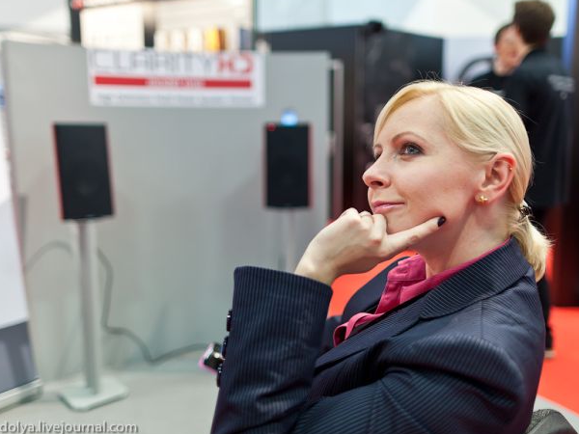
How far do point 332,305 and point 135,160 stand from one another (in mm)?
1885

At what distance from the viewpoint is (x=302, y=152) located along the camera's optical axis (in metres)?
2.83

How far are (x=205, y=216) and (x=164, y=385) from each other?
3.00 feet

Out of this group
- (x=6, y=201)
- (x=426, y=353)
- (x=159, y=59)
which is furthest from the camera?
(x=159, y=59)

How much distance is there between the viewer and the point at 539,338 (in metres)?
0.98

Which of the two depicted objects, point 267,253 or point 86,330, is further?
point 267,253

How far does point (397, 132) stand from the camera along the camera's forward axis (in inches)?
43.1

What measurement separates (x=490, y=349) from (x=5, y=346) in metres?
2.17

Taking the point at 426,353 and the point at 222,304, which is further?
the point at 222,304

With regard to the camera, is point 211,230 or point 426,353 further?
point 211,230

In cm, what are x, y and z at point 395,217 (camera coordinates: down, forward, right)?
(0, 109, 21)

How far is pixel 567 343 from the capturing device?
3217mm

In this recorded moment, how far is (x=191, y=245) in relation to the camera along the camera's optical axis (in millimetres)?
3020

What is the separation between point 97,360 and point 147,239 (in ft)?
2.23

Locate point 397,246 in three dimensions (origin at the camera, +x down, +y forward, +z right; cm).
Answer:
(6, 105, 21)

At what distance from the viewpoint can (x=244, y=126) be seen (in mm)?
3017

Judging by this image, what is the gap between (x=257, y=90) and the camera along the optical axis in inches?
117

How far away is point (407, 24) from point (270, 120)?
5.01m

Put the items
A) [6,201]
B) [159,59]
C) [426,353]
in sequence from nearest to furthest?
1. [426,353]
2. [6,201]
3. [159,59]

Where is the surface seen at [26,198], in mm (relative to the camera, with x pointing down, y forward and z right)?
(-87, 2507, -1213)

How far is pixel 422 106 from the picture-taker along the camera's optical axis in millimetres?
1080

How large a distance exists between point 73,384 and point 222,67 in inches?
69.4

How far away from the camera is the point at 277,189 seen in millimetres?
2849
